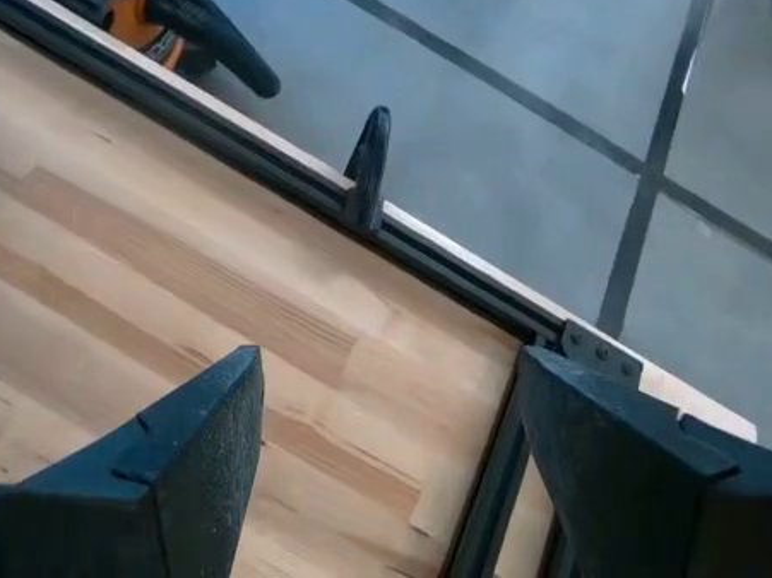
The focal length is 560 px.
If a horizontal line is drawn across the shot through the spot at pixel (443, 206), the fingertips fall below it.
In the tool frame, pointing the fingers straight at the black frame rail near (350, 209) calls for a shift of 0.9cm left and 3.5cm down.
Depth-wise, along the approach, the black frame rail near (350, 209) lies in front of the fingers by 25.8cm.
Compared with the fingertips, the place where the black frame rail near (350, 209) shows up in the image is higher.
